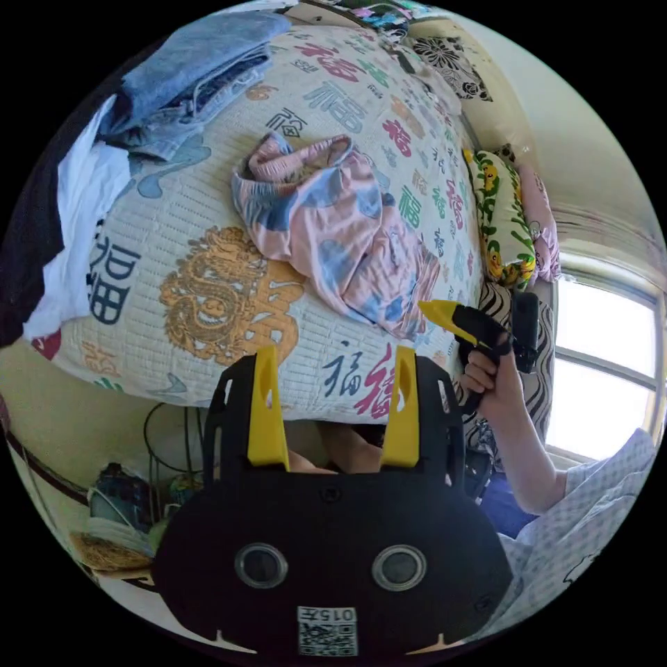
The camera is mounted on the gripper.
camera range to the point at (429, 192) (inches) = 19
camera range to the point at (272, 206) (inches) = 9
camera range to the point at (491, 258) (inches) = 40
